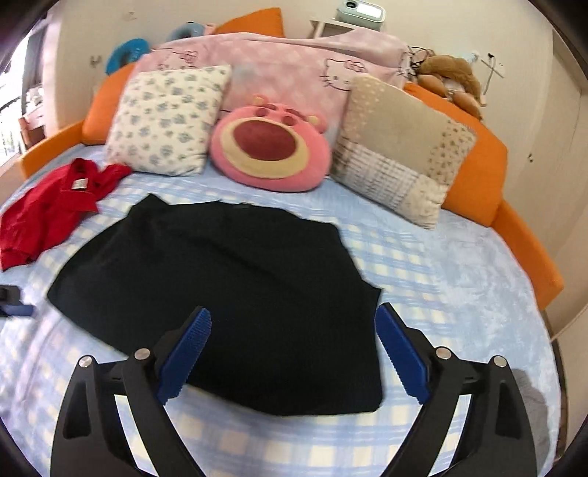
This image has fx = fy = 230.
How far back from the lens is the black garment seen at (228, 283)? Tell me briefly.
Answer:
Close to 302 mm.
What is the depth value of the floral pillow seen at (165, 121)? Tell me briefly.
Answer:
The depth is 504 mm.
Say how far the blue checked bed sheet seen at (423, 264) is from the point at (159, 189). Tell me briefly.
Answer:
Best guess: 670 mm.
